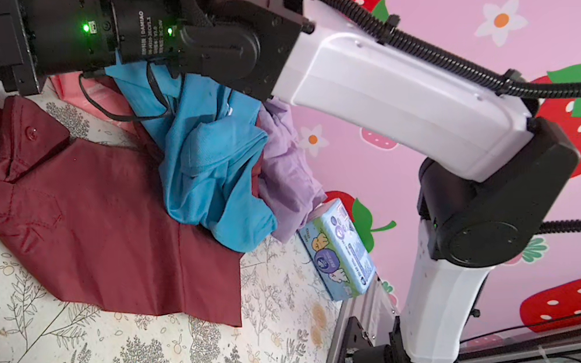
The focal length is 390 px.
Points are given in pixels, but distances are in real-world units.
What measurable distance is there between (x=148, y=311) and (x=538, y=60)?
64.8cm

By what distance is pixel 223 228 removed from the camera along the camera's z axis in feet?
1.438

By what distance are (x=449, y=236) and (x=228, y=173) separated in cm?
22.6

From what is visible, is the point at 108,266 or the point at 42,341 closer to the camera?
the point at 42,341

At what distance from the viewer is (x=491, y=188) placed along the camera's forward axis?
31.6 cm

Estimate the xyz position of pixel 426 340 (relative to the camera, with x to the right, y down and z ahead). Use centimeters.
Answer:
(14.2, 16.5, 46.8)

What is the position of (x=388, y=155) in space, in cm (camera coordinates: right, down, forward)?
(16.6, -4.3, 77.6)

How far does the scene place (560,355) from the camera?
80.2cm

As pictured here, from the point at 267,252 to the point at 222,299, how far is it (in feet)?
0.453

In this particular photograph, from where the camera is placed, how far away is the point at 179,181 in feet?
1.347

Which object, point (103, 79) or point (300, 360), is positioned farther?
point (300, 360)

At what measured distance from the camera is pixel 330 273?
64.5 centimetres

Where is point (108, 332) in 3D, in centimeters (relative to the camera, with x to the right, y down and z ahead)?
(-15.1, 11.8, 29.6)

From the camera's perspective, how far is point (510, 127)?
11.56 inches

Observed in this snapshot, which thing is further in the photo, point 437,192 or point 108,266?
point 437,192

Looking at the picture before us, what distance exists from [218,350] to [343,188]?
1.568ft

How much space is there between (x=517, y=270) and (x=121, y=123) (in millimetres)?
721

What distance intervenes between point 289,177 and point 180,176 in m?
0.186

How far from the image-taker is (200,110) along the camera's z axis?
404 millimetres

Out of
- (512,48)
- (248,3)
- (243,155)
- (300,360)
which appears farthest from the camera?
(512,48)

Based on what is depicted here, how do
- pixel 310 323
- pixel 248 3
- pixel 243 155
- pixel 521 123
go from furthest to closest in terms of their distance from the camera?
pixel 310 323 → pixel 243 155 → pixel 521 123 → pixel 248 3

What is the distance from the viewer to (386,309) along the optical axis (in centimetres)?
81.2

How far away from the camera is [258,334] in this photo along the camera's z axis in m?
0.465
